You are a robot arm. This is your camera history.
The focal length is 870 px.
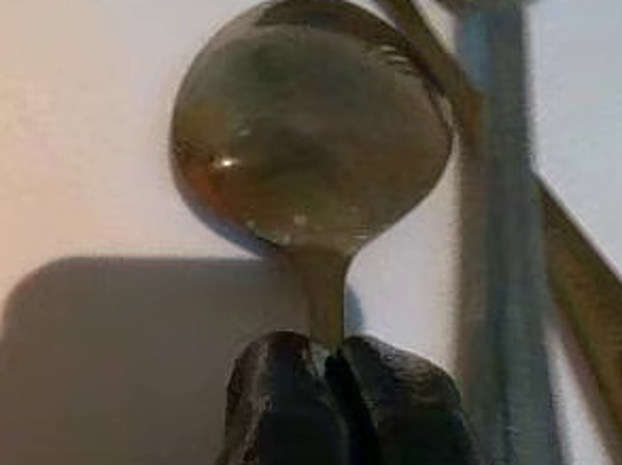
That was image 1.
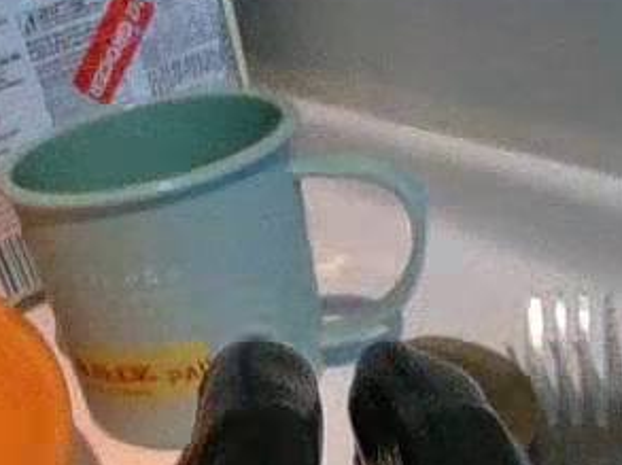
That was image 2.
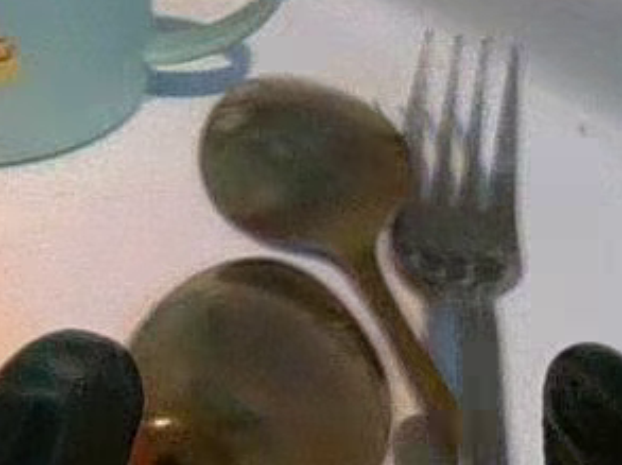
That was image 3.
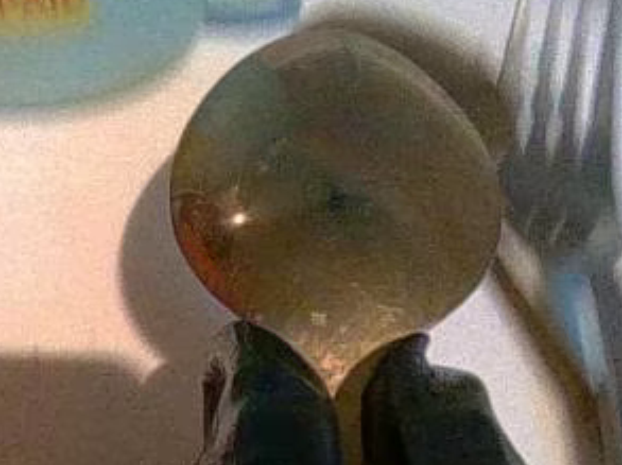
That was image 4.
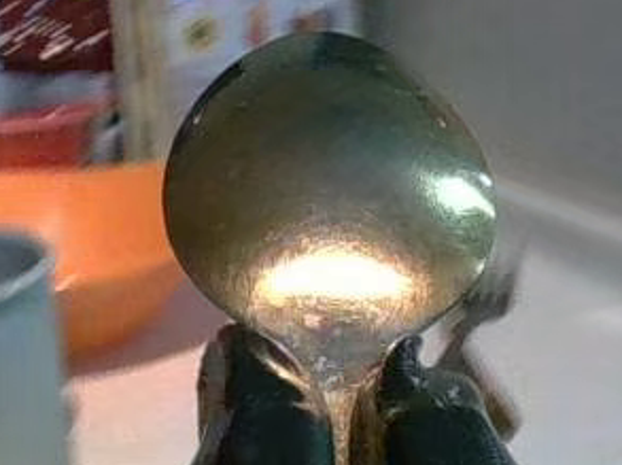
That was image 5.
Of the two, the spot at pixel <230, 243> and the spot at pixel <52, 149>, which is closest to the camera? In the depth comparison of the spot at pixel <230, 243> and the spot at pixel <52, 149>, the closer one is the spot at pixel <230, 243>.
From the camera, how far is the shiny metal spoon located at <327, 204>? The distance from the camera to the shiny metal spoon located at <327, 204> is 111 mm.
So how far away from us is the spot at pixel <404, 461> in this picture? The spot at pixel <404, 461> lies at roughly 73 mm from the camera.
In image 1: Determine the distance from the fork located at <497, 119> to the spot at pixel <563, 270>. The distance of the fork located at <497, 119> from the spot at pixel <563, 270> is about 28 mm.
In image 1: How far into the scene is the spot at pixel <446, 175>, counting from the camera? The camera sees the spot at pixel <446, 175> at a depth of 130 mm.
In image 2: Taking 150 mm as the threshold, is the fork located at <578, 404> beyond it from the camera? yes
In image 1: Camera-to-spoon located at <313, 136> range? As far as I can tell, the spoon located at <313, 136> is 134 mm from the camera.
